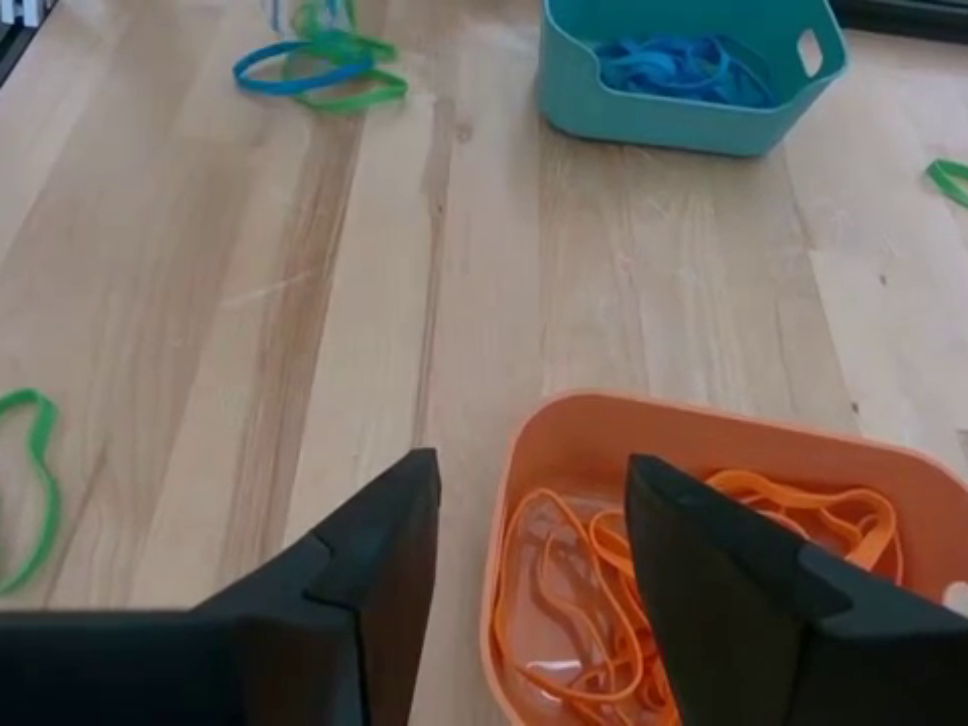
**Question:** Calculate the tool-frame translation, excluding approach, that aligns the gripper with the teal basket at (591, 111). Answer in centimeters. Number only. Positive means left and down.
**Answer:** (-4.8, -6.1)

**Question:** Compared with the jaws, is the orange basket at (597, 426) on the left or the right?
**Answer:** right

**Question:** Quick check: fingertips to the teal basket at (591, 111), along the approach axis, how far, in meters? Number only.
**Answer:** 0.263

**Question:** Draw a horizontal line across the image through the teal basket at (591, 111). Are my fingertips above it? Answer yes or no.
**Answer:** No

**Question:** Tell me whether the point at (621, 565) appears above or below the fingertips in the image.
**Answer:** Below

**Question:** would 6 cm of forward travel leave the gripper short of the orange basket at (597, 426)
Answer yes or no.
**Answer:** Yes

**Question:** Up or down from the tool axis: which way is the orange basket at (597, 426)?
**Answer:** down

